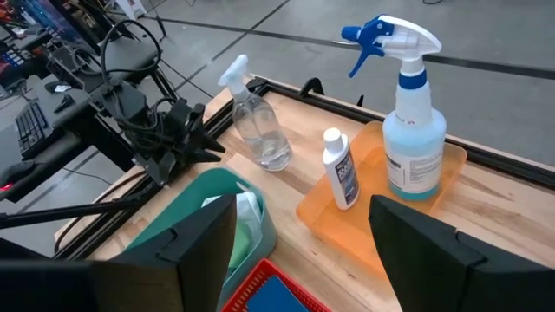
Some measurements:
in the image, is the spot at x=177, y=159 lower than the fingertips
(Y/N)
N.
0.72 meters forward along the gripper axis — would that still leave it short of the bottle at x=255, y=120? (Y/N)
N
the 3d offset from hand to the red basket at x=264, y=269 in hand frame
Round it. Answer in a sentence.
Measured from the fingertips in the gripper frame, the red basket lies 0.03 meters to the left, 0.28 meters down and 0.28 meters forward.
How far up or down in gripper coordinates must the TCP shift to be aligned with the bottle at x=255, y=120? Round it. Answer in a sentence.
The up/down offset of the bottle at x=255, y=120 from the tool axis, in the gripper's own frame, is 0.06 meters down.
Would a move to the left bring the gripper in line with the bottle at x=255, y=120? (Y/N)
Y
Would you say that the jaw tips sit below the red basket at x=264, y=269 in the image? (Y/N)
N.
